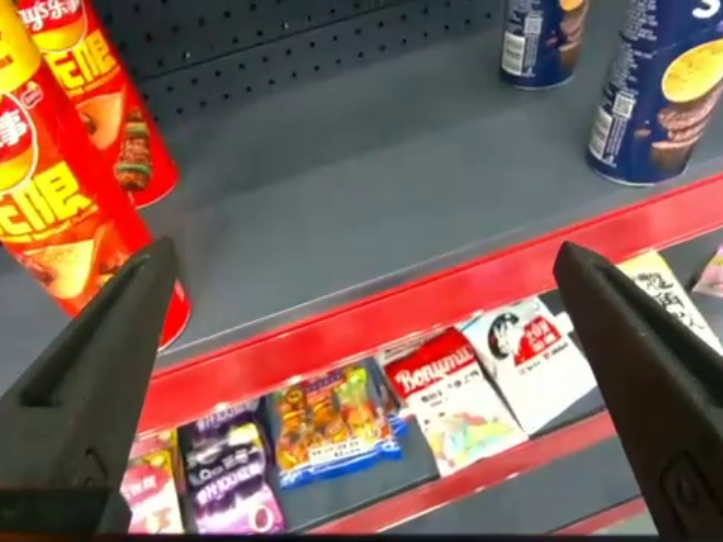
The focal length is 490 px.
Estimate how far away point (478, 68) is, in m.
0.47
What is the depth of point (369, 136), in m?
0.43
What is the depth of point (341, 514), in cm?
60.9
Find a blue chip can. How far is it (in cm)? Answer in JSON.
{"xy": [552, 27], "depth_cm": 39.0}
